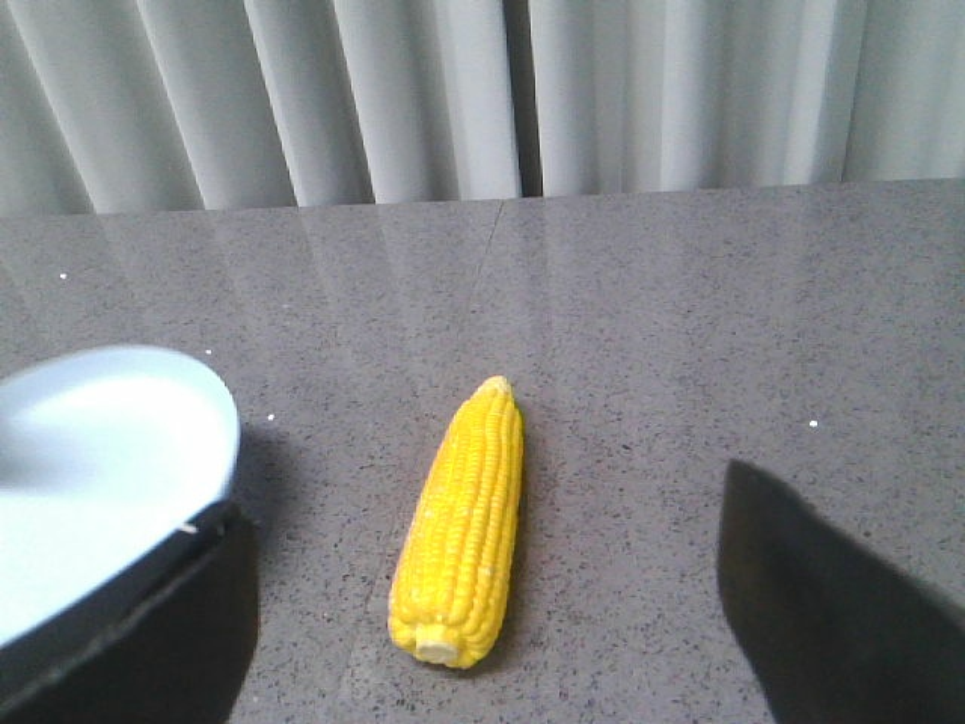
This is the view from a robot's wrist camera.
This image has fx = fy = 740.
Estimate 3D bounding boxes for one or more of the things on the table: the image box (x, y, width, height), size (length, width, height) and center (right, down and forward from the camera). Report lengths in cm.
- yellow corn cob: [388, 377, 135, 291], [17.1, 4.7, 4.6], [-0.2, 7.1, 37.6] cm

